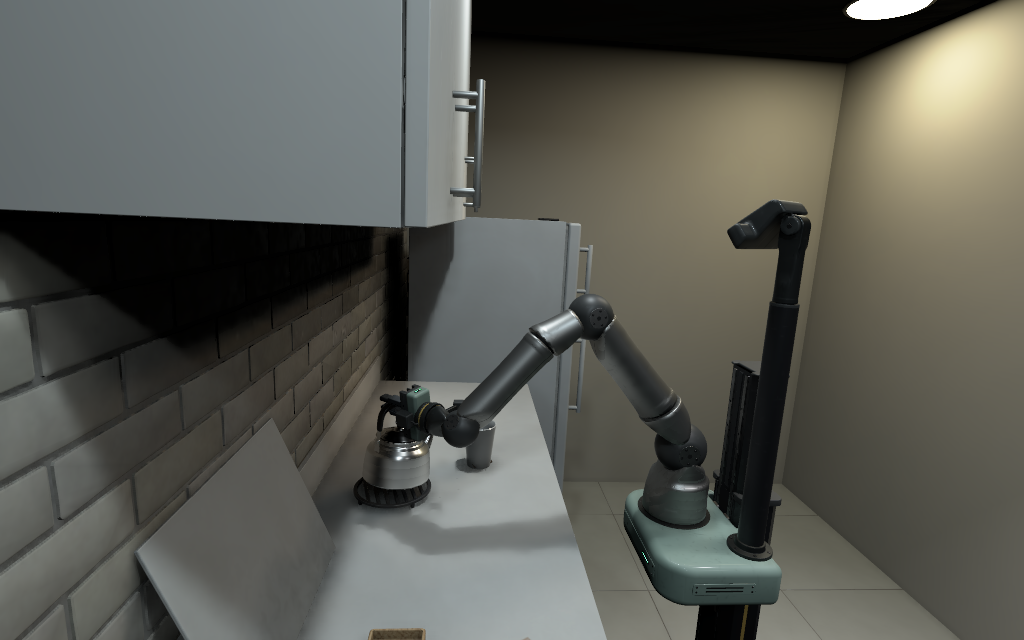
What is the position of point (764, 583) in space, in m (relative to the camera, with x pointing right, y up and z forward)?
(0.504, -0.526, 1.055)

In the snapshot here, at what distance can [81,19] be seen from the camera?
1.194ft

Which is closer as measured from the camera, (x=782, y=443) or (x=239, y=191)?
(x=239, y=191)

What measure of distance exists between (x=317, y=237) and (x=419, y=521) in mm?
686

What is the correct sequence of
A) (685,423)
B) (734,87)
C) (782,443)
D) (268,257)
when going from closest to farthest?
(268,257)
(685,423)
(734,87)
(782,443)

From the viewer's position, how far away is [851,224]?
2.797 meters

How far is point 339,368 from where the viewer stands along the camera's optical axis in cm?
149.6

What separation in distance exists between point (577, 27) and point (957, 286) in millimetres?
2038

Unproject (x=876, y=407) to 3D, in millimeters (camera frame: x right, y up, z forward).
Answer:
(1780, -427, 2583)

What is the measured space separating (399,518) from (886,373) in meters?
2.463

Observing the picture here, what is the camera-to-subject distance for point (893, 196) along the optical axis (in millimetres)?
2521

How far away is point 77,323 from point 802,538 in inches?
124.94

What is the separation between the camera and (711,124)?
9.474ft

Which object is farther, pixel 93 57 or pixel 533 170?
pixel 533 170

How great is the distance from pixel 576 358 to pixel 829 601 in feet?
5.315

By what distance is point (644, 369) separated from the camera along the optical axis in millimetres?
1141

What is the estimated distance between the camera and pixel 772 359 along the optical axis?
1021mm

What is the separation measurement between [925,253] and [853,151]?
29.92 inches

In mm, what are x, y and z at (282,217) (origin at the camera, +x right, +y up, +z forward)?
(-173, 77, 398)

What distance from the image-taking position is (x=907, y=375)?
2.406 metres

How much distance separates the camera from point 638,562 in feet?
8.185

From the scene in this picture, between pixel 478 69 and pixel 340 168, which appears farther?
pixel 478 69

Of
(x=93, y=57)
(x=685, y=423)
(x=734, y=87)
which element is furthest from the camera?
(x=734, y=87)
